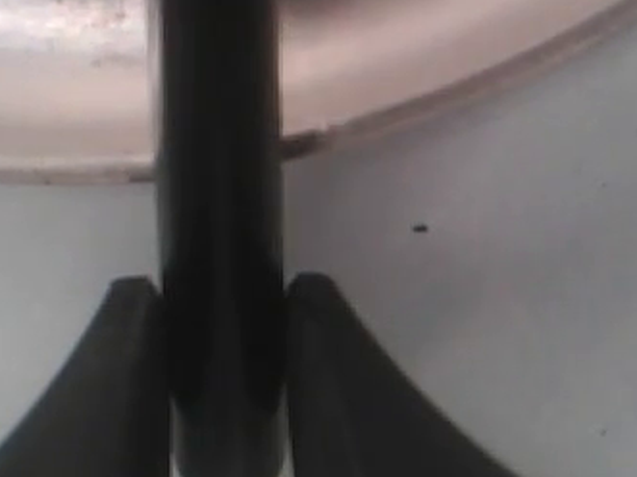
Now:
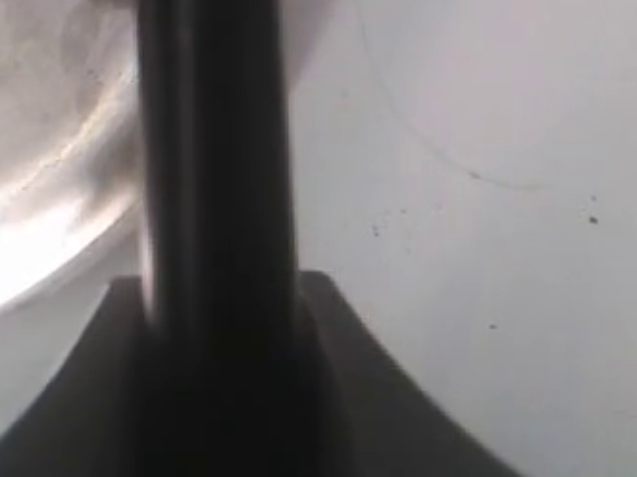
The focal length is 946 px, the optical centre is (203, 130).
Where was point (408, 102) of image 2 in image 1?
out of view
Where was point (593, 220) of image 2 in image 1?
out of view
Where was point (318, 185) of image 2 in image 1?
out of view
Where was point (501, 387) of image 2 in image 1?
out of view
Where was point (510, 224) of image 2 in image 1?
out of view
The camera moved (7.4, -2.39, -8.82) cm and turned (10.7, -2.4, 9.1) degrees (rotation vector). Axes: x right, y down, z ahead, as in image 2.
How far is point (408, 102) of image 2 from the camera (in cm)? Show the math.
Same point in image 1: out of view, so can't triangulate
Depth ≈ 22.0 cm
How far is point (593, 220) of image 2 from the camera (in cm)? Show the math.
Same point in image 1: out of view, so can't triangulate
Depth ≈ 21.7 cm
